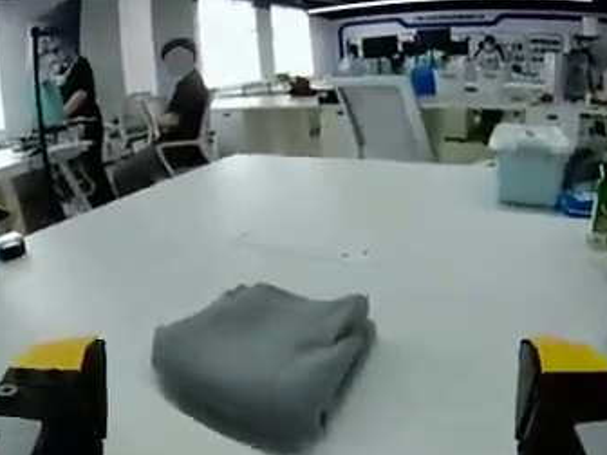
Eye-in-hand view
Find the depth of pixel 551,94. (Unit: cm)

247 centimetres

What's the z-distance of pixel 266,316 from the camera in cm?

41 centimetres

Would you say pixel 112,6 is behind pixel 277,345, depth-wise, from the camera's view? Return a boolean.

true

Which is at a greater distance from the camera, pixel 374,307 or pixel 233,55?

pixel 233,55

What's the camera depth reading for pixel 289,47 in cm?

574 centimetres

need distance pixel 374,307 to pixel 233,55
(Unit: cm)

592 centimetres

